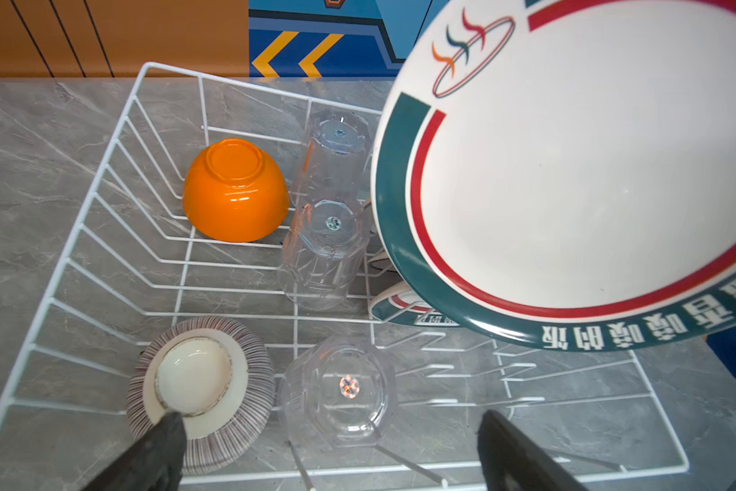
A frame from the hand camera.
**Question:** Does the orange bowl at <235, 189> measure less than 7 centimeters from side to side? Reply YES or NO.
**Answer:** NO

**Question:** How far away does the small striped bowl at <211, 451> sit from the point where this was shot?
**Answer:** Its depth is about 20.8 centimeters.

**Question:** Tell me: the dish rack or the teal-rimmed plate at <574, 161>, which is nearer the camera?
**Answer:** The closer one is the teal-rimmed plate.

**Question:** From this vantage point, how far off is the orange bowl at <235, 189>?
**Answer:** It's 29.8 centimeters away.

